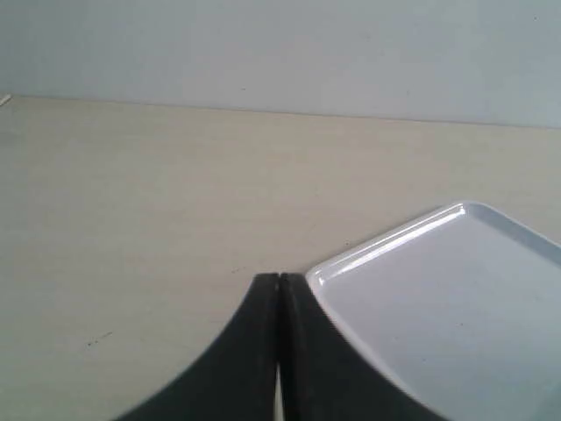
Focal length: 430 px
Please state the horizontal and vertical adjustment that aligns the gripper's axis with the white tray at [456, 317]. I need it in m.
right by 0.144 meters and down by 0.151 meters
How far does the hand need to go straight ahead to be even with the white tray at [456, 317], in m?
roughly 0.198 meters
